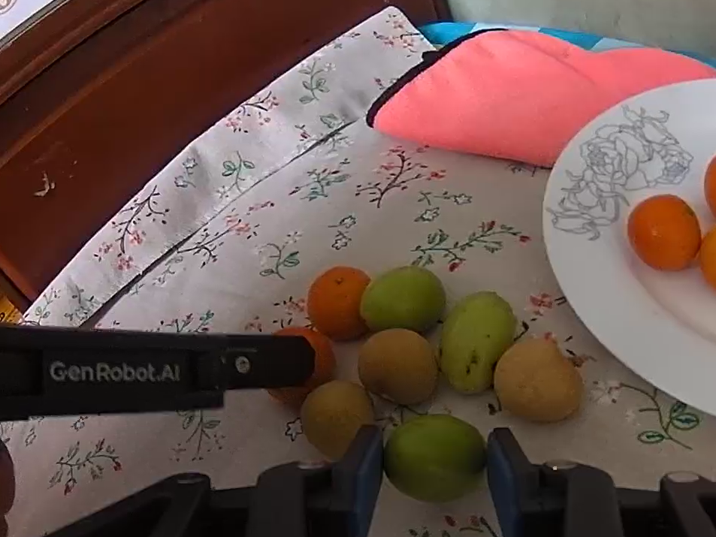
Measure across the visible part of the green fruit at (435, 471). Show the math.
Physical size ≈ 2.3 cm
Endpoints: (435, 414), (435, 503)
Size in pixels = 503 - 414 = 89 px
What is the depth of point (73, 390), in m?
0.102
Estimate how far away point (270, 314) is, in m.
0.265
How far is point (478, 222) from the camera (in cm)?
26.8
